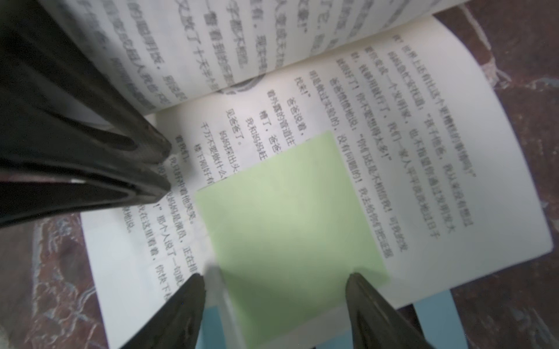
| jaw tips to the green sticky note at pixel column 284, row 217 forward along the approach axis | 2.3 centimeters |
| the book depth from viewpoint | 10.5 centimeters |
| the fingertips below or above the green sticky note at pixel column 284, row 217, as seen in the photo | below |
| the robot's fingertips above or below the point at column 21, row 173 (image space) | below |
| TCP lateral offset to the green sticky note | 0.4 centimeters right |
